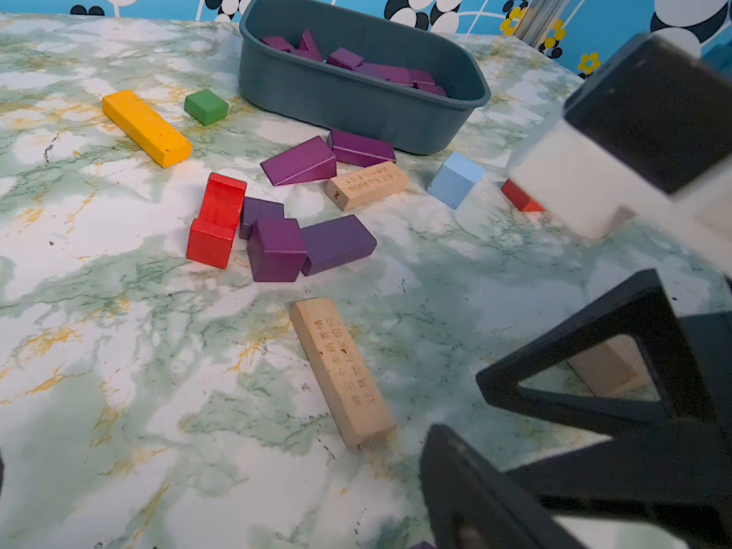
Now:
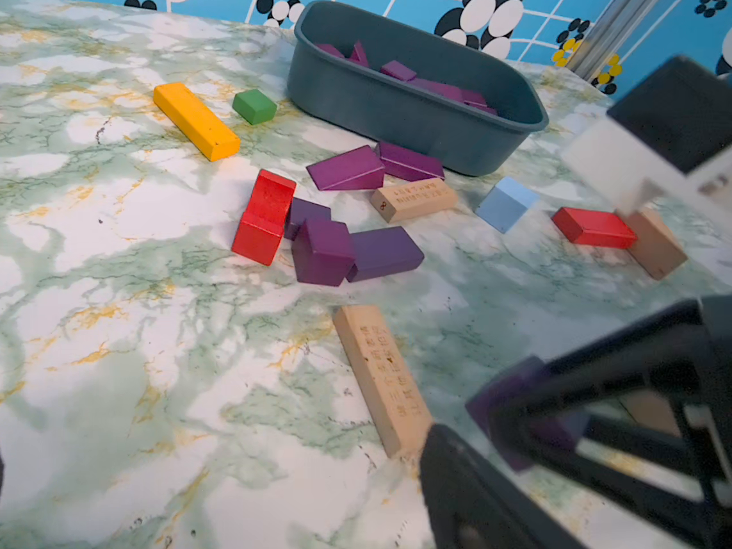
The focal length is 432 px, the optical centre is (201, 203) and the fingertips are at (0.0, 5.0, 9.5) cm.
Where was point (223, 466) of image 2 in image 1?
[183, 477]
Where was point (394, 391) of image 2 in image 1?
[348, 381]
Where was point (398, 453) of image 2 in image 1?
[354, 441]
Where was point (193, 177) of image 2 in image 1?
[146, 187]
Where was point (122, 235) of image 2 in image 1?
[74, 255]
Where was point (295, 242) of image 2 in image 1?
[250, 242]
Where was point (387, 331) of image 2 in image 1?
[342, 322]
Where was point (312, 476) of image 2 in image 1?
[272, 475]
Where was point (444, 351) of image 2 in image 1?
[399, 334]
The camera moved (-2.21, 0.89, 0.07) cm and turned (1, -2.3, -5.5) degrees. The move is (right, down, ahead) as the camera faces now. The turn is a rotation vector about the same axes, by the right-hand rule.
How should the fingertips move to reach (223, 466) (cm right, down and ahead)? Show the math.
Match in image 1: (183, 477)
Lens distortion: small
With the camera's turn undone = (183, 477) rotated by (-1, 2.3, 5.5) degrees = (173, 485)
Shift in x = 173 - 223 = -50 px
Pixels from centre = 173 - 201 = -28 px
Depth = (focal length × move right - pixels from centre × move ahead) / shift = (432 × (-2.21) - (-28) × 0.07) / (-50) = (-954.72 - (-1.96)) / (-50) = -952.76 / (-50) = 19.1 cm
Right of the camera ≈ 1.0 cm
Down from the camera ≈ 10.9 cm
From the fingertips = (right, down, depth) - fingertips = (1.0, 10.9, 19.1) - (0.0, 5.0, 9.5) = (1.0, 5.9, 9.6) cm
Between the fingers? no
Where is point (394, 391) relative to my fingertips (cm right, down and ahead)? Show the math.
Match in image 1: (348, 381)
Lens distortion: small
With the camera's turn undone = (348, 381) rotated by (-1, 2.3, 5.5) degrees = (350, 407)
Shift in x = 350 - 394 = -44 px
Pixels from centre = 350 - 201 = 149 px
Depth = (focal length × move right - pixels from centre × move ahead) / shift = (432 × (-2.21) - 149 × 0.07) / (-44) = (-954.72 - 10.43) / (-44) = -965.15 / (-44) = 21.9 cm
Right of the camera ≈ 9.8 cm
Down from the camera ≈ 9.0 cm
From the fingertips = (right, down, depth) - fingertips = (9.8, 9.0, 21.9) - (0.0, 5.0, 9.5) = (9.8, 4.0, 12.4) cm
Between the fingers? no
